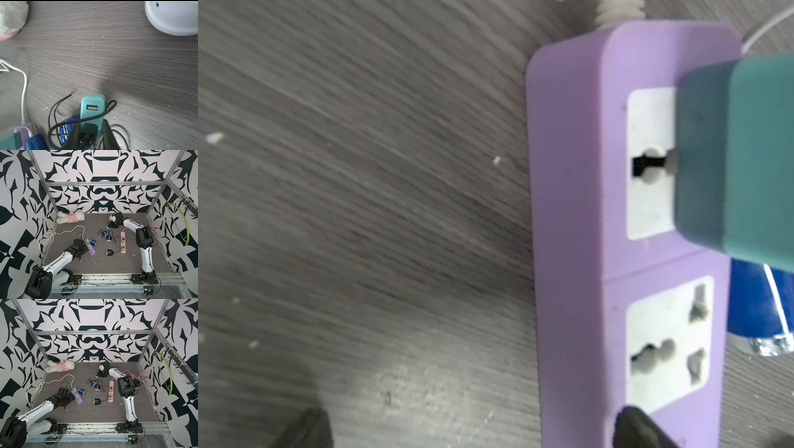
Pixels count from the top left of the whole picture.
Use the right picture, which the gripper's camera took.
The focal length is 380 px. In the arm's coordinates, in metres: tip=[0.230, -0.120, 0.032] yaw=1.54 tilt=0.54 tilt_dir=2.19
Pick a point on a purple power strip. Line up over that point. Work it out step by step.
Purple power strip: pixel (570, 252)
Where the gripper would land: (438, 390)
Error right in the picture ≈ 0.030 m
Error up in the picture ≈ 0.040 m
Picture right, in the arm's axes = (cos(yaw), sin(yaw)) = (cos(1.54), sin(1.54)) = (0.031, 1.000)
Picture up, in the arm's axes = (-sin(yaw), cos(yaw)) = (-1.000, 0.031)
Move = error right × picture right + error up × picture up = 0.030 × (0.031, 1.000) + 0.040 × (-1.000, 0.031) = (-0.039, 0.031) m
Target = tip + move = (0.230, -0.120) + (-0.039, 0.031) = (0.191, -0.089) m
Length of the move = √((-0.039)² + 0.031²) = 0.050 m
Already lined up (within 0.02 m)? 0.050 ≥ 0.02, so no
